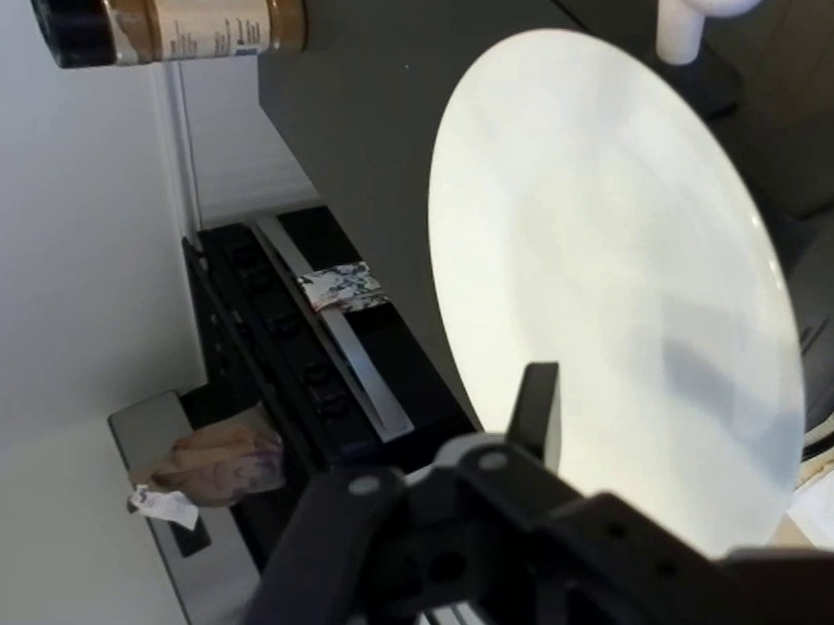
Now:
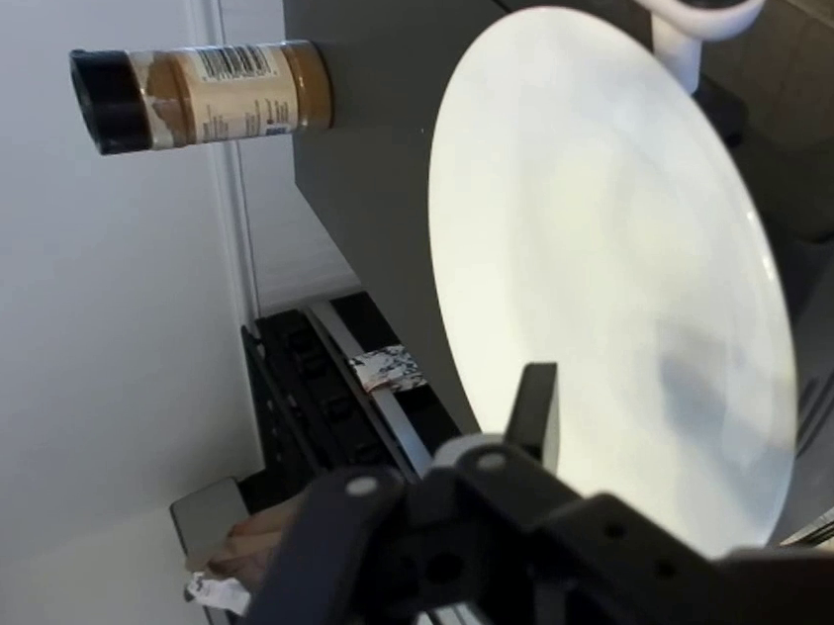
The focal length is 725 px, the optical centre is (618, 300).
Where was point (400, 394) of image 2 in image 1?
[350, 314]
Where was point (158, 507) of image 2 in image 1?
[95, 419]
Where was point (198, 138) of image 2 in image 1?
[164, 56]
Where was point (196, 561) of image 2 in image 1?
[139, 474]
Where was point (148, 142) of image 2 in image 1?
[112, 58]
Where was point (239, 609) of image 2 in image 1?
[187, 523]
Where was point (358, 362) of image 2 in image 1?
[307, 280]
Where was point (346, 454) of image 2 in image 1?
[295, 372]
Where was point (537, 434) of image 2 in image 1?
on the gripper
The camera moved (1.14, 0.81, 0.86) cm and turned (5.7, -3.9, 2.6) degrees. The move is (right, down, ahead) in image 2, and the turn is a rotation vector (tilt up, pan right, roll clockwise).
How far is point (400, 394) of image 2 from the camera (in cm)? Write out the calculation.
In image 1: (350, 314)
Lens distortion: small
Without the rotation = (350, 314) rotated by (-5.7, 3.9, -2.6) degrees = (406, 396)
Parallax in x = 406 - 400 = 6 px, too small to triangulate
Depth ~ 162.3 cm
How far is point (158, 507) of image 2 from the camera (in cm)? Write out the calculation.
In image 1: (95, 419)
Lens distortion: small
Without the rotation = (95, 419) rotated by (-5.7, 3.9, -2.6) degrees = (163, 510)
Parallax in x = 163 - 158 = 5 px, too small to triangulate
Depth ~ 197.0 cm
